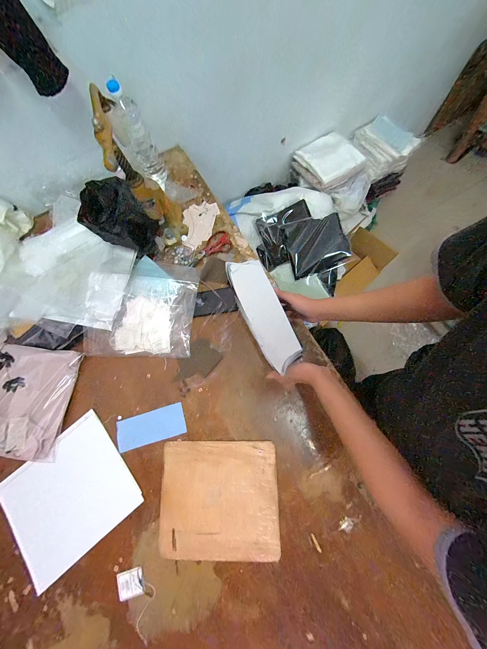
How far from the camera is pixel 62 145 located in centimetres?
69.8

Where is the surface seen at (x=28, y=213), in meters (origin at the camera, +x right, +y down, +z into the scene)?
(-0.755, -0.389, 0.761)

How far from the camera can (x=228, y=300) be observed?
0.650m

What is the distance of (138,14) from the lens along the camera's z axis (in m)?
0.594

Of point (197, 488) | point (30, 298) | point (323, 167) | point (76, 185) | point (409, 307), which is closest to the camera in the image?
point (409, 307)

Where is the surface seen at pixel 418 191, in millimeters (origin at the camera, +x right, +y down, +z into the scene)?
(1213, -923, 1509)

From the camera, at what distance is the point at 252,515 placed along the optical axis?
1.730 ft

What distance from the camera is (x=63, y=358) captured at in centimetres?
63.3

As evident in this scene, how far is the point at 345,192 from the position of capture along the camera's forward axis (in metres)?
1.184

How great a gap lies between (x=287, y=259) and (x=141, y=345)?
792 mm

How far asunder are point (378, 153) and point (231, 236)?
3.721 feet

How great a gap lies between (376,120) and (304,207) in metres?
0.748

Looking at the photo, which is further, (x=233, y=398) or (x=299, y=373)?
(x=233, y=398)

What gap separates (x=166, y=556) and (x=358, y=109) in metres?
1.981

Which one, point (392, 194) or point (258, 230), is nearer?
point (258, 230)

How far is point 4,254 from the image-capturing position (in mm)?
690

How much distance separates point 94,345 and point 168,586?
0.617m

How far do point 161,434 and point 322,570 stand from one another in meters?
0.487

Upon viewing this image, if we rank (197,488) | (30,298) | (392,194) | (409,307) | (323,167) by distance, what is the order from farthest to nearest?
1. (392,194)
2. (323,167)
3. (30,298)
4. (197,488)
5. (409,307)

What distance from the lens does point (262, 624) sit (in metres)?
0.486

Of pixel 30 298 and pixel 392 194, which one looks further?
pixel 392 194

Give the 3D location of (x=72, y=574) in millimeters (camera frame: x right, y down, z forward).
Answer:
(-410, 601, 522)

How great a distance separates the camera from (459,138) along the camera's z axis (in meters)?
1.522
